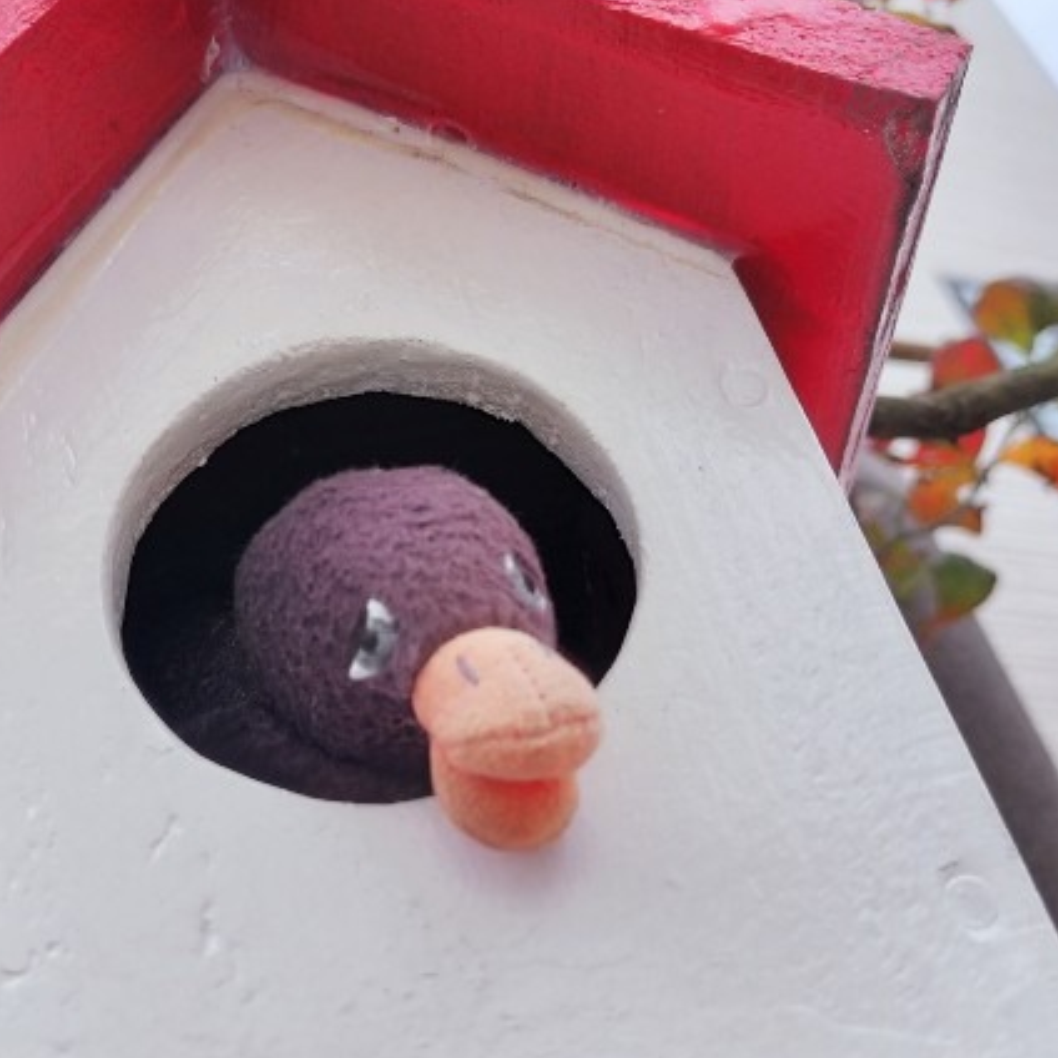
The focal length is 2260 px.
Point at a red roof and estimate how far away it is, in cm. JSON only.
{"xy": [133, 46], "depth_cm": 35.7}
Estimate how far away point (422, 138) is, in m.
0.364
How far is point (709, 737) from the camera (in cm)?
30.0
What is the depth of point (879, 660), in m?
0.306
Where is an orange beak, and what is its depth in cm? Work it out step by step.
Location: (507, 734)
Edges: (485, 630), (530, 847)
Apparent span = √((530 - 485)² + (847 - 630)²) = 222 px
Physical span ≈ 2.7 cm
Distance from the camera = focal length · physical span / apparent span = 2260 · 2.7 / 222 = 27.5 cm
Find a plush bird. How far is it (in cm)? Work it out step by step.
Location: (410, 652)
Edges: (285, 507), (560, 832)
Apparent span = √((560 - 285)² + (832 - 507)²) = 426 px
Physical span ≈ 5.7 cm
Distance from the camera = focal length · physical span / apparent span = 2260 · 5.7 / 426 = 30.2 cm
